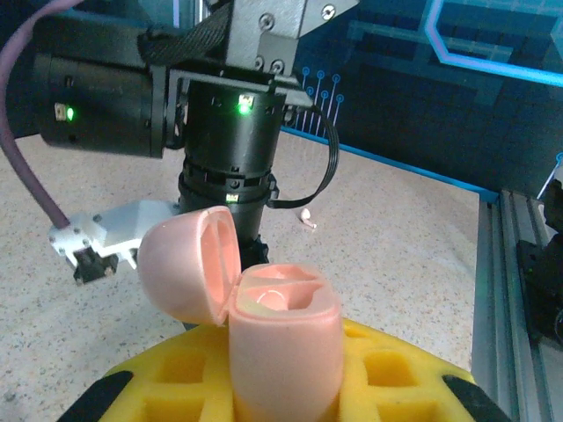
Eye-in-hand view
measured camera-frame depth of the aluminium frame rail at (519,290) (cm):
39.9
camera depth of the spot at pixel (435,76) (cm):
64.7
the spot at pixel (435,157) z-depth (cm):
70.2
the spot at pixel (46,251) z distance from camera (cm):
34.4
